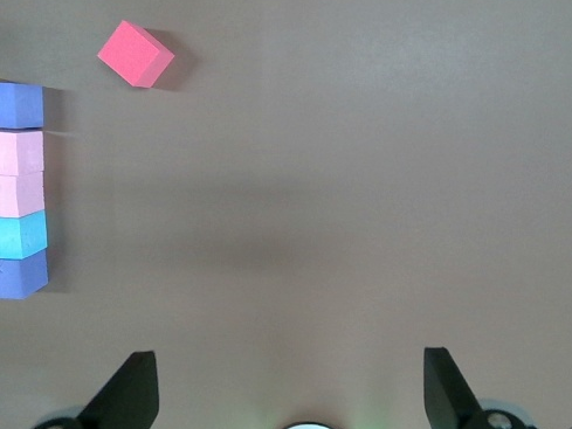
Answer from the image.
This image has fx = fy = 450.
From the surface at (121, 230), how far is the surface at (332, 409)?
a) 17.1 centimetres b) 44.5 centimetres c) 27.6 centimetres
b
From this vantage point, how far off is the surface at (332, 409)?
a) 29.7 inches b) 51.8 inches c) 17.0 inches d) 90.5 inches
a
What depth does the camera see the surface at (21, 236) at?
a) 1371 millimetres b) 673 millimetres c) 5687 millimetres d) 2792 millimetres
b
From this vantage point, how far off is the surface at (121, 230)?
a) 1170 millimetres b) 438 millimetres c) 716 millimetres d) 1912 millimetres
c
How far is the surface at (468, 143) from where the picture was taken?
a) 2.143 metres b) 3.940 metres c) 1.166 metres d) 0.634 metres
d
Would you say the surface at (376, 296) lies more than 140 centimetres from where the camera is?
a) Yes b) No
b
